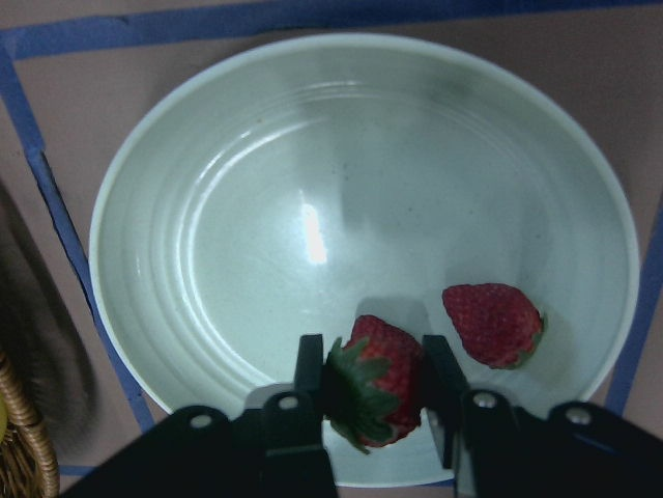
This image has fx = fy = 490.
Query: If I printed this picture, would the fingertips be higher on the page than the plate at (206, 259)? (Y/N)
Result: N
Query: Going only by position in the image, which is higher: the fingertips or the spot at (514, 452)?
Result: The fingertips
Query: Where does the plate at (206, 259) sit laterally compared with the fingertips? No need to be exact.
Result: Left by 7 centimeters
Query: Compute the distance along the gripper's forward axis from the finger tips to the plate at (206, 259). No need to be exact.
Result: 4 centimeters
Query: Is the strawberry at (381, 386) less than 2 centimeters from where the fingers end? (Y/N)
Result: N
